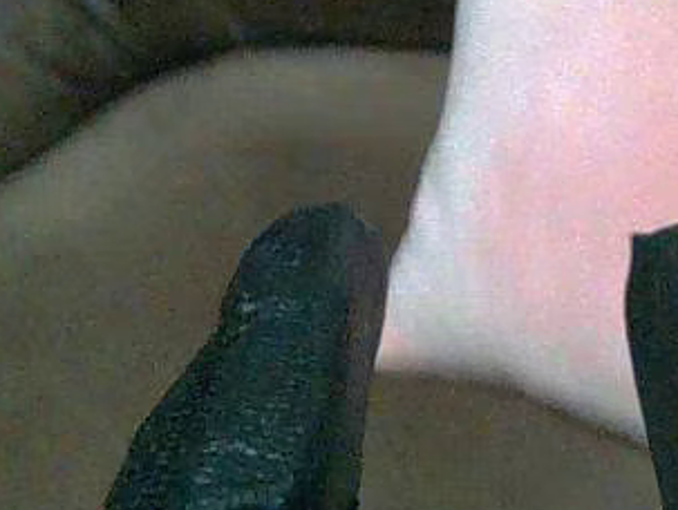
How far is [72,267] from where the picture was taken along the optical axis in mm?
617

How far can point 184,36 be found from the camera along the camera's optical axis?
72.7cm

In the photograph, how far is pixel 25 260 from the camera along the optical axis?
2.081 feet

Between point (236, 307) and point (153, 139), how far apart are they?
0.637 m

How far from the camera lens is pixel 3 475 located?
542 millimetres

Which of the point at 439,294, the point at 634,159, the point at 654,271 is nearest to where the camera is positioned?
the point at 654,271

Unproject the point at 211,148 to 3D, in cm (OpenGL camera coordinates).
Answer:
(-9.1, 7.8, -66.9)

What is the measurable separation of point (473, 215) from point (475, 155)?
0.029 meters

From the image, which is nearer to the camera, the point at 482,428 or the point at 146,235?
the point at 482,428

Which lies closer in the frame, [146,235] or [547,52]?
[547,52]

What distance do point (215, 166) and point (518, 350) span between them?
0.295m

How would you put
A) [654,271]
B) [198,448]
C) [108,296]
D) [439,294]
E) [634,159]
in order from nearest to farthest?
[198,448], [654,271], [634,159], [439,294], [108,296]

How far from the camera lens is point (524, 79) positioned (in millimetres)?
384

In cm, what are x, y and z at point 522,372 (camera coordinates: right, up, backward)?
(9.2, -5.8, -45.3)

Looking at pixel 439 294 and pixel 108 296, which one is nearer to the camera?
pixel 439 294

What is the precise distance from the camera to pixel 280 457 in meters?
0.062

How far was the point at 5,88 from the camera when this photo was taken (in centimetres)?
66.8

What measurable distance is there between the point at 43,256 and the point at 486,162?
0.349m

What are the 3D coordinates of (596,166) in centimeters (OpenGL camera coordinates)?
(10.8, 3.7, -37.2)

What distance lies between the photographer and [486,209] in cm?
41.6

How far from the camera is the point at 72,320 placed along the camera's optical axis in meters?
0.586

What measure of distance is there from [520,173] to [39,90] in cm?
42.6
